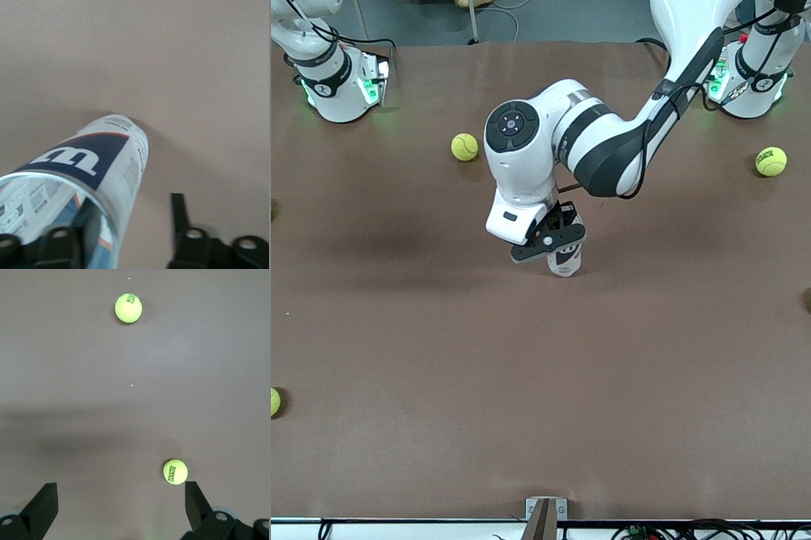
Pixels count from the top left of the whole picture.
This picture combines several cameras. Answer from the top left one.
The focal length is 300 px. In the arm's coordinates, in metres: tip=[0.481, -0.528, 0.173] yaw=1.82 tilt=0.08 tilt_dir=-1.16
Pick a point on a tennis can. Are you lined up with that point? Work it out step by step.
Tennis can: at (82, 160)
Going straight down, the gripper lands at: (157, 147)
Gap right in the picture ≈ -0.029 m
Gap up in the picture ≈ 0.033 m, after correcting for the viewing angle (in raw pixels, the point is below the landing spot)
Picture right, in the arm's axes = (cos(yaw), sin(yaw)) = (cos(1.82), sin(1.82)) = (-0.247, 0.969)
Picture up, in the arm's axes = (-sin(yaw), cos(yaw)) = (-0.969, -0.247)
Move = gap right × picture right + gap up × picture up = -0.029 × (-0.247, 0.969) + 0.033 × (-0.969, -0.247) = (-0.025, -0.036) m
New position = tip + move = (0.481, -0.528) + (-0.025, -0.036) = (0.456, -0.564) m
Distance to move = √((-0.025)² + (-0.036)²) = 0.044 m
Lined up (within 0.02 m)? 0.044 ≥ 0.02, so no
